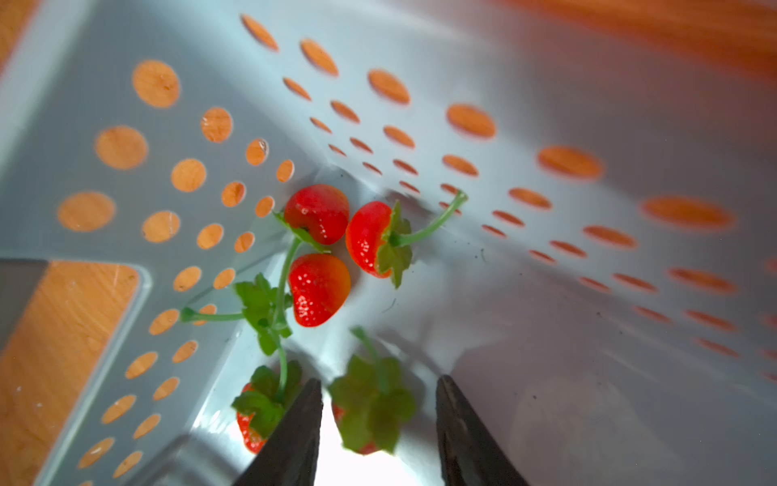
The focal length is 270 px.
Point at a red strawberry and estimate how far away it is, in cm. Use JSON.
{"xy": [319, 277], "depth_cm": 10.1}
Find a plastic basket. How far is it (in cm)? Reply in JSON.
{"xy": [589, 301], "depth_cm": 9.4}
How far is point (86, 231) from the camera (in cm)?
6.2
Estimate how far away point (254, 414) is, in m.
0.100
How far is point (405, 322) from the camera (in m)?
0.109
